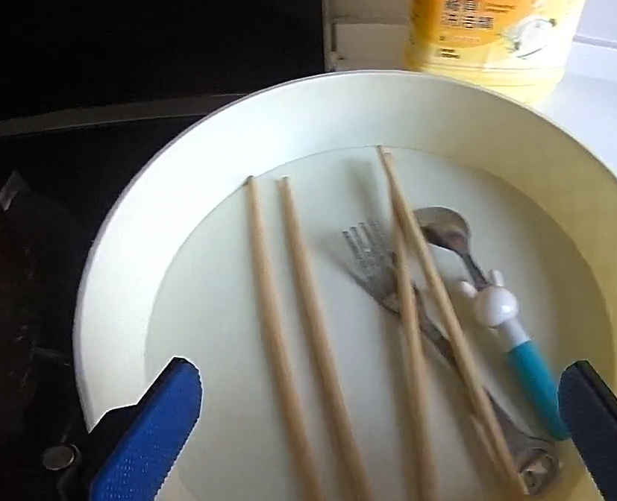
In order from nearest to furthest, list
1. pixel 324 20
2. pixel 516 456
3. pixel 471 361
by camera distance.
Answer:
pixel 516 456 < pixel 471 361 < pixel 324 20

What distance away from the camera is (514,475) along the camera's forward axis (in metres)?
0.18

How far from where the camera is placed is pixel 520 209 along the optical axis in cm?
26.6

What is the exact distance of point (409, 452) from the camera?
0.20 metres

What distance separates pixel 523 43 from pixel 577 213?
0.15 meters

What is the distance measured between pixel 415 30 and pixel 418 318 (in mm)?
221

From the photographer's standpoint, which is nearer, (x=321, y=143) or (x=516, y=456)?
(x=516, y=456)

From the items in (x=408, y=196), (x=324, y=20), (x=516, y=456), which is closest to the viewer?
(x=516, y=456)

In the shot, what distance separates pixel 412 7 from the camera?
0.30m

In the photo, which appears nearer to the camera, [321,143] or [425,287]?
[425,287]

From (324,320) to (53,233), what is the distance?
179 mm

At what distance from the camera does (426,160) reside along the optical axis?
11.52 inches

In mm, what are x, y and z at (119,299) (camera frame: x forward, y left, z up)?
(221, 98, -25)

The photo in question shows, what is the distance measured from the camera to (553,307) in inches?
8.96

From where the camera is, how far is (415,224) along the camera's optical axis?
250mm

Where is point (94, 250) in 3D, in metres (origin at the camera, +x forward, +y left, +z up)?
(0.205, 0.104, -0.001)

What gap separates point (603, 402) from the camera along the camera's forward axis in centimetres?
8.0

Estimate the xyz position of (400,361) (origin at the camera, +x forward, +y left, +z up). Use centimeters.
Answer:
(22.1, -4.5, -5.6)

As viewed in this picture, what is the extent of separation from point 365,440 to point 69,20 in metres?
0.38

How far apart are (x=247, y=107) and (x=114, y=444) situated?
0.717 feet

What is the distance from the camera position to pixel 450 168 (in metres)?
0.29

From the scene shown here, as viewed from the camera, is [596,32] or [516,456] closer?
[516,456]

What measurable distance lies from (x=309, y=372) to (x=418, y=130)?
6.65 inches
